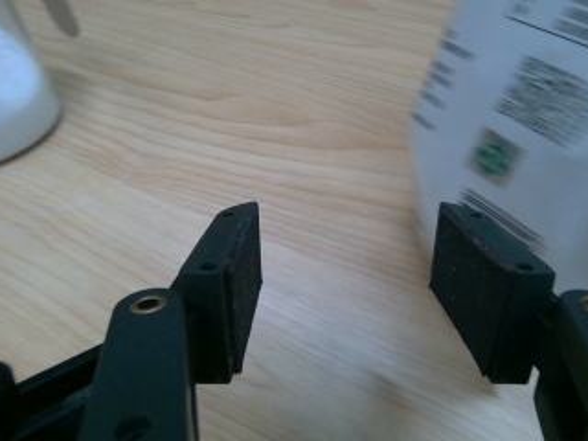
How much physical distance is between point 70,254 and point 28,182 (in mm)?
50

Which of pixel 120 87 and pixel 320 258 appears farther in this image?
pixel 120 87

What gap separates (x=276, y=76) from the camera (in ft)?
0.796

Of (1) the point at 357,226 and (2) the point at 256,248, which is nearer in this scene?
(2) the point at 256,248

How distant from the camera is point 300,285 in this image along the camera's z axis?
5.74 inches

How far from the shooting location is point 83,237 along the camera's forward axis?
161 mm

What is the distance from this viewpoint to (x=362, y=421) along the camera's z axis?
11.5 centimetres

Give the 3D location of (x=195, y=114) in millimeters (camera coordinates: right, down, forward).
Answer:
(-52, -56, 215)

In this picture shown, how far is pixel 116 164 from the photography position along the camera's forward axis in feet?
0.621

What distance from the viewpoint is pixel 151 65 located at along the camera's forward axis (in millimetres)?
249

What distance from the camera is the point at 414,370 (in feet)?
0.409

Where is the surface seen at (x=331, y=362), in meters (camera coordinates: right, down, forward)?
(0.012, 0.045, 0.127)

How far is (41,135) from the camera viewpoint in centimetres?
19.9

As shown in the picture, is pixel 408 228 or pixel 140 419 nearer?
pixel 140 419

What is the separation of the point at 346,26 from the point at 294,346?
0.807 ft

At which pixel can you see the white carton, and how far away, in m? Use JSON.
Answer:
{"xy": [570, 118], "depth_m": 0.088}

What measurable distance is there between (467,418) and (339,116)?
0.155 metres

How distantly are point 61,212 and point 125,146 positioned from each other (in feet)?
0.151
